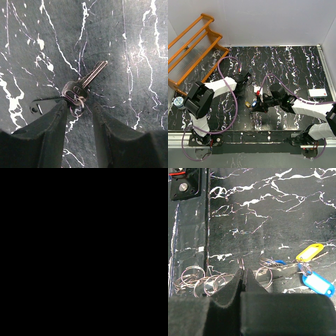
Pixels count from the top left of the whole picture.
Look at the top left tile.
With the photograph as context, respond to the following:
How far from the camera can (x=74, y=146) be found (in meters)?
0.182

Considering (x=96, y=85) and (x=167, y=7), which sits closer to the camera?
(x=167, y=7)

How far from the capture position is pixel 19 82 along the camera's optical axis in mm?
149

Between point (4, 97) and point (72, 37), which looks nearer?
point (72, 37)

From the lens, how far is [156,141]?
0.032m

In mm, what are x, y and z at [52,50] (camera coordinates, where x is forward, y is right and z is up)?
(131, -27, 29)

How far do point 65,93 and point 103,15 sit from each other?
0.074 meters

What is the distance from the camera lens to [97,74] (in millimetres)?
136

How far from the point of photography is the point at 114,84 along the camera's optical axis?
0.456 ft

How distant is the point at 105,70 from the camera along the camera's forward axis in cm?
13.4

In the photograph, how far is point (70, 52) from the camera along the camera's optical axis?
13.0 centimetres

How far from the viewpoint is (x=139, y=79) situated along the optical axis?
134 mm

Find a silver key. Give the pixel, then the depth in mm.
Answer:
[87,79], 139 mm

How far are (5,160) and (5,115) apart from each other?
15.7cm

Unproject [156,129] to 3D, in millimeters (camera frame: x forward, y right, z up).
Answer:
(156, 75, -47)

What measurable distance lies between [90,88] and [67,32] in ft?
0.179

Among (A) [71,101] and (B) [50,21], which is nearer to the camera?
(B) [50,21]

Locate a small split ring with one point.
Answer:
[77, 106]

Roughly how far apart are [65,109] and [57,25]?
68 mm
